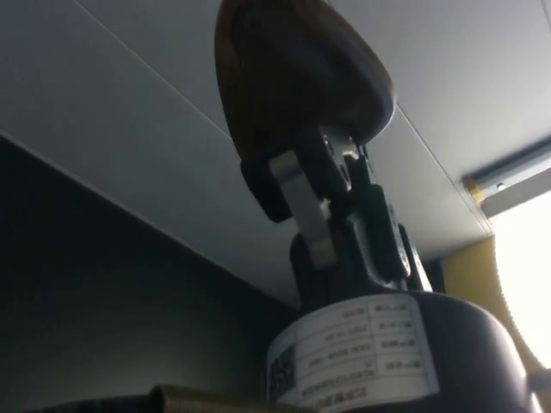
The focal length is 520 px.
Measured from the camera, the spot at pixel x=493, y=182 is 1346 millimetres away.
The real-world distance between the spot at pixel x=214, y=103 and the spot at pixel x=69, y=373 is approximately 660 millimetres.
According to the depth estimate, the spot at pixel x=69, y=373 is 1140 millimetres from the camera.
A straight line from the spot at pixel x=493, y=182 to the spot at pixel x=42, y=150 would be 1092 millimetres long.
